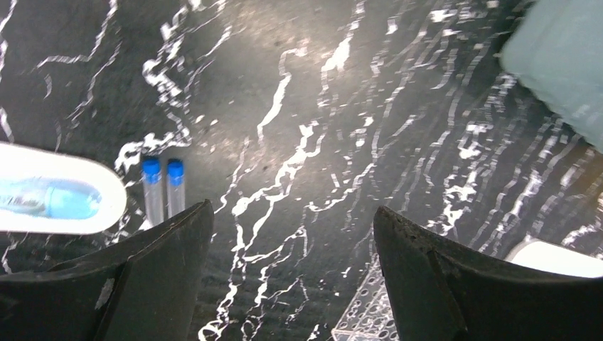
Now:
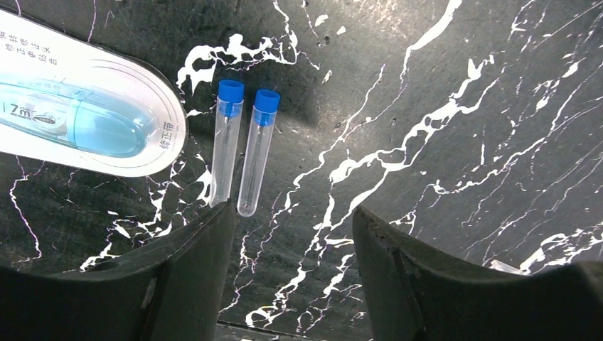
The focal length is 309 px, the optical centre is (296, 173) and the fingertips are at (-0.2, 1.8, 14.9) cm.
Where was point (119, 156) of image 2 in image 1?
[82, 218]
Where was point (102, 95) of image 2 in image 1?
[67, 183]
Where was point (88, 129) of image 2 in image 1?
[59, 205]
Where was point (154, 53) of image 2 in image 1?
[99, 152]
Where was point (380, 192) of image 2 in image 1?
[272, 217]
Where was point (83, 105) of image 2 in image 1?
[55, 191]
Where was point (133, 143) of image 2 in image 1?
[90, 209]
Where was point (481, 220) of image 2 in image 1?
[355, 225]
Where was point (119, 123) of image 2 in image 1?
[79, 198]
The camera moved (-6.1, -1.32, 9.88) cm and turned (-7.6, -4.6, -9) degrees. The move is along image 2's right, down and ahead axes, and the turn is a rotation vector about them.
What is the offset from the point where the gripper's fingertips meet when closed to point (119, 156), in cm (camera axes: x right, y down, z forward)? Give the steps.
Match in image 1: (82, 218)
Lens distortion: small, but the point shifts too little to triangulate reliably
Depth by eye ~ 15.7 cm
Right of the camera = (x - centre x) * depth / focal length = (119 - 296) * 15.7 / 309 = -9.0 cm
Down from the camera = (y - centre y) * depth / focal length = (156 - 173) * 15.7 / 309 = -0.9 cm
From the fingertips = (right, down, depth) - fingertips = (-9.0, -0.9, 15.7) - (-0.2, 1.8, 14.9) = (-8.8, -2.7, 0.8) cm
Would the fingertips close on that exact spot? no
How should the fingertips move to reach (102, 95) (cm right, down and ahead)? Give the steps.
Match in image 1: (67, 183)
Lens distortion: small
With the camera's turn undone = (67, 183) rotated by (7.6, 4.6, 9) degrees = (105, 110)
Parallax in y = 110 - 95 = 15 px
Pixels from centre = 110 - 173 = -63 px
Depth = (focal length * move down - pixels from centre * move ahead) / parallax = (309 * (-1.32) - (-63) * 9.88) / 15 = (-407.88 - (-622.44)) / 15 = 214.56 / 15 = 14.3 cm
Right of the camera ~ -9.1 cm
Down from the camera ~ -3.7 cm
From the fingertips = (right, down, depth) - fingertips = (-9.1, -3.7, 14.3) - (-0.2, 1.8, 14.9) = (-8.9, -5.5, -0.6) cm
Would the fingertips close on that exact spot? no
